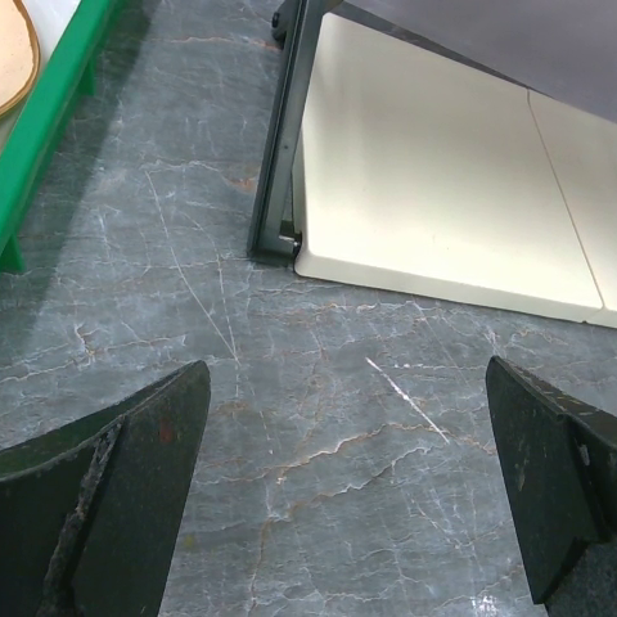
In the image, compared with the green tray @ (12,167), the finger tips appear lower.
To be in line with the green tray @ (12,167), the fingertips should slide 0.135 m to the left.
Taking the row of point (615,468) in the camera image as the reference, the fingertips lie above it.
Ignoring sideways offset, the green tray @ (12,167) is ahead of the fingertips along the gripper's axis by 0.091 m.
